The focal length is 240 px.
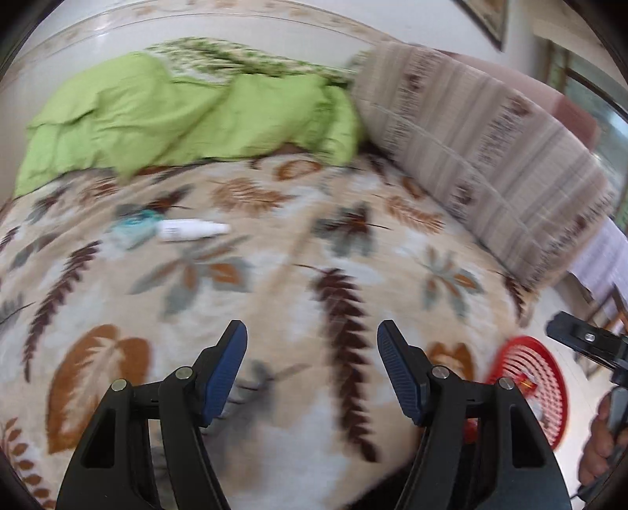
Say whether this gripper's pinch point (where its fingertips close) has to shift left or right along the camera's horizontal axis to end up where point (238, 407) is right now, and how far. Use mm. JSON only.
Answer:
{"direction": "left", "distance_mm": 61}

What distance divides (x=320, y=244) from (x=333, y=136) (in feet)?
1.271

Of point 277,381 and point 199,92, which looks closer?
point 277,381

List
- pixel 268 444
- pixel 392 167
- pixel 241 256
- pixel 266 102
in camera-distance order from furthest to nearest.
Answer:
1. pixel 392 167
2. pixel 266 102
3. pixel 241 256
4. pixel 268 444

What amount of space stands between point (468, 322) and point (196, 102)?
0.709 metres

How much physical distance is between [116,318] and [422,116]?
2.308 feet

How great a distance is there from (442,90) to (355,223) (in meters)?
0.413

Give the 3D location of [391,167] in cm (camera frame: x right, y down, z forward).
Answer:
(25.5, -30.4, 71.1)

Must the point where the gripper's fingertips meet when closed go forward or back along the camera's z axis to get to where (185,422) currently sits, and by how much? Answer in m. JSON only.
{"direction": "back", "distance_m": 0.081}

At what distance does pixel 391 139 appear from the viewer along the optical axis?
0.596 meters

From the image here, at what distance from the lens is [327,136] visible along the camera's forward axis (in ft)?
1.966

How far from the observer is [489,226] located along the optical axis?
0.410 metres

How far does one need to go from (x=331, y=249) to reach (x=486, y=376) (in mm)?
288

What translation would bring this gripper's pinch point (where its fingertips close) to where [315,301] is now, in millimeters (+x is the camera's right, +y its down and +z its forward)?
(3, 10, 137)

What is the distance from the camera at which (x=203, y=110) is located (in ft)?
1.521

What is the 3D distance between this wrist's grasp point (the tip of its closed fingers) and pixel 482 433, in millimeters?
102

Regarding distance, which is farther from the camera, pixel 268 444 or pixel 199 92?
pixel 199 92

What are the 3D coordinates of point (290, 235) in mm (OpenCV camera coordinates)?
(-32, -37, 341)

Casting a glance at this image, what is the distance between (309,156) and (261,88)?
251 mm

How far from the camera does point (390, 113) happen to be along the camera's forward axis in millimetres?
546

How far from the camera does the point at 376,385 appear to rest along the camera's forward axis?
20.1cm

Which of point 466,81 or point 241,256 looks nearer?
point 241,256

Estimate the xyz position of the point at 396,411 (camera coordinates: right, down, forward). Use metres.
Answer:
(0.079, 0.141, 0.185)

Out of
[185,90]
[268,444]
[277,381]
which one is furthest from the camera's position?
[185,90]

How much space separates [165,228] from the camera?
278 millimetres

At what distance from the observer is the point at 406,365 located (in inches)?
3.08

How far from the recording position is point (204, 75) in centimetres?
43.6
